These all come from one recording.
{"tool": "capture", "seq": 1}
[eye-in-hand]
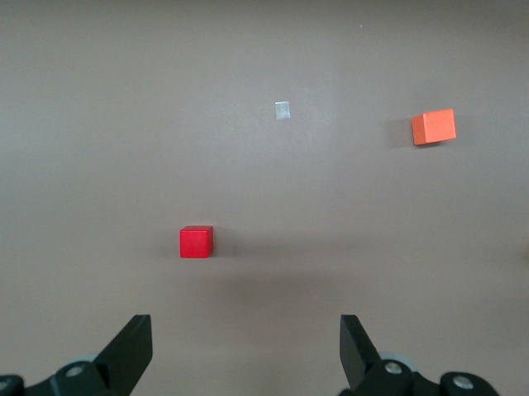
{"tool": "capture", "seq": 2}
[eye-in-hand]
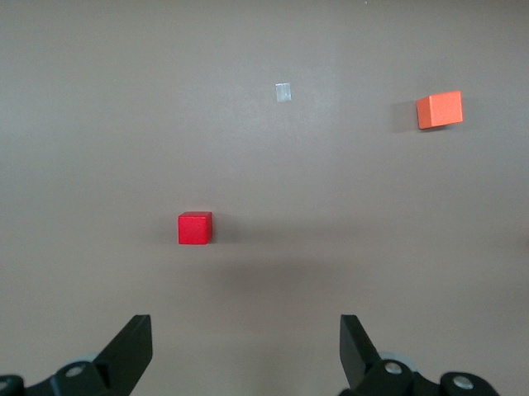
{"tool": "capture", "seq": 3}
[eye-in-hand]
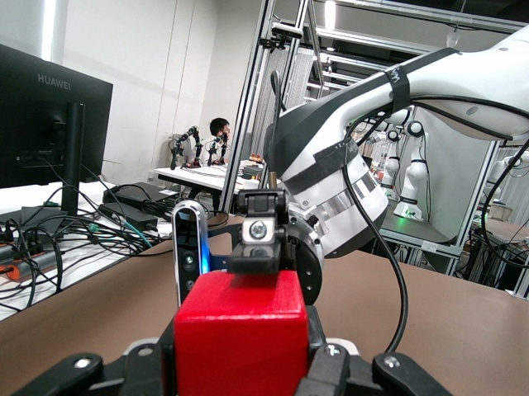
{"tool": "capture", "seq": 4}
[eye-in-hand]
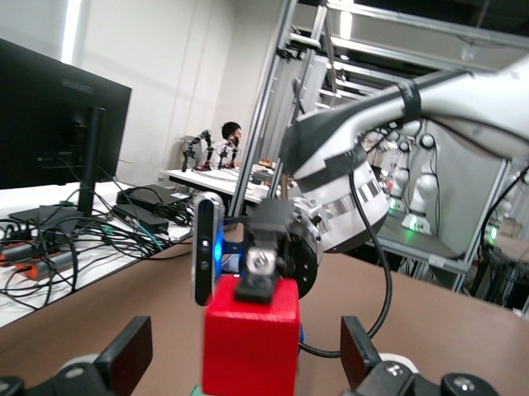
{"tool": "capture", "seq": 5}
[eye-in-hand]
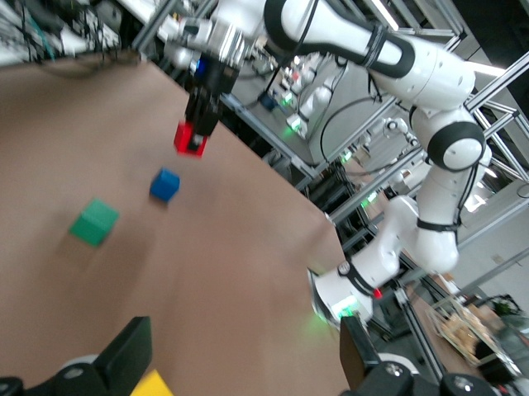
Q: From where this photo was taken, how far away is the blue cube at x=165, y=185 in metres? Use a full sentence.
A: The distance between the lens and the blue cube at x=165, y=185 is 0.735 m.
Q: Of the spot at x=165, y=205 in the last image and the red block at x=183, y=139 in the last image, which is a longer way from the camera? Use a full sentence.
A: Of the spot at x=165, y=205 in the last image and the red block at x=183, y=139 in the last image, the one with the larger depth is the spot at x=165, y=205 in the last image.
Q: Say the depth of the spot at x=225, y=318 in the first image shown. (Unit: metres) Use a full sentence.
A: The spot at x=225, y=318 in the first image shown has a depth from the camera of 0.605 m.
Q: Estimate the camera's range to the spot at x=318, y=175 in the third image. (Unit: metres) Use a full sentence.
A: The spot at x=318, y=175 in the third image has a depth from the camera of 0.343 m.
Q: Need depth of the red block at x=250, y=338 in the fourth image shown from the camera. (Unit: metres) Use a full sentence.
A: Relative to the camera, the red block at x=250, y=338 in the fourth image shown sits at a depth of 0.163 m.
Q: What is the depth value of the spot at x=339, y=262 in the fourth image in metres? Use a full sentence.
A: The scene depth at the spot at x=339, y=262 in the fourth image is 1.211 m.
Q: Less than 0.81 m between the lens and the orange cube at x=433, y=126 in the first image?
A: Yes.
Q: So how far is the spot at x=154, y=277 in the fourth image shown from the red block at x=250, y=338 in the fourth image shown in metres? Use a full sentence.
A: From the spot at x=154, y=277 in the fourth image shown to the red block at x=250, y=338 in the fourth image shown it is 0.636 m.
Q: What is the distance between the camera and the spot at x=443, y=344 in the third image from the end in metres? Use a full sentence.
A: Looking through the camera, the spot at x=443, y=344 in the third image from the end is about 0.705 m away.
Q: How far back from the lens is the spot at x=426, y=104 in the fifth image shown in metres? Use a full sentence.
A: The range from the camera to the spot at x=426, y=104 in the fifth image shown is 0.634 m.
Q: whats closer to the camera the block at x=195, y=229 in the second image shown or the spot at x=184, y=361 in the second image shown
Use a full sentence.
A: For the block at x=195, y=229 in the second image shown versus the spot at x=184, y=361 in the second image shown, closer to the camera is the block at x=195, y=229 in the second image shown.
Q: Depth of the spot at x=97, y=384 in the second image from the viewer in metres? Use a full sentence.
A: The distance from the camera to the spot at x=97, y=384 in the second image comes out to 0.098 m.
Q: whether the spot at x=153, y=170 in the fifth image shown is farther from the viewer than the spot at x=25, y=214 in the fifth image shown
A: Yes.
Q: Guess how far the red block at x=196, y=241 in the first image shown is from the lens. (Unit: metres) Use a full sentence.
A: Seen from the camera, the red block at x=196, y=241 in the first image shown lies at a depth of 0.536 m.
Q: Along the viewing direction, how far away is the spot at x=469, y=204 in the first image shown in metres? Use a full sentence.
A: As far as I can tell, the spot at x=469, y=204 in the first image shown is 0.576 m from the camera.
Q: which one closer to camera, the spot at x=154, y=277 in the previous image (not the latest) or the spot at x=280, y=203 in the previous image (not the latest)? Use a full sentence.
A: Between the spot at x=154, y=277 in the previous image (not the latest) and the spot at x=280, y=203 in the previous image (not the latest), the one more in the foreground is the spot at x=280, y=203 in the previous image (not the latest).
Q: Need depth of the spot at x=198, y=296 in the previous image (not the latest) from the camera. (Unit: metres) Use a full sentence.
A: The range from the camera to the spot at x=198, y=296 in the previous image (not the latest) is 0.262 m.
